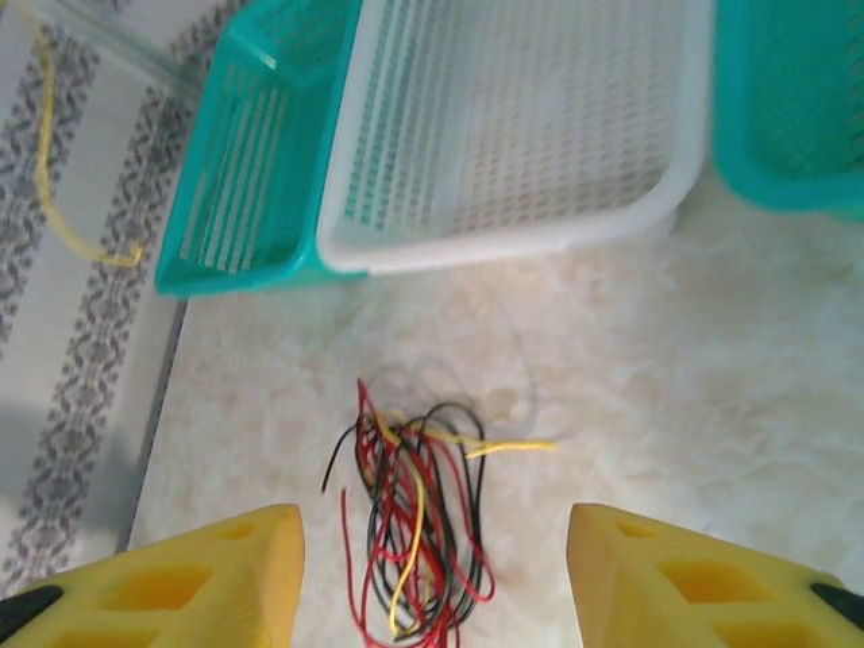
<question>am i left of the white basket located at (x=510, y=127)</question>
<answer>Yes.</answer>
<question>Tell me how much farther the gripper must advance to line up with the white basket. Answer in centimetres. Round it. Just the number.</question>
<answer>40</answer>
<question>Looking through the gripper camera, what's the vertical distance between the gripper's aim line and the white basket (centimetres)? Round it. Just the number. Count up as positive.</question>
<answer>3</answer>
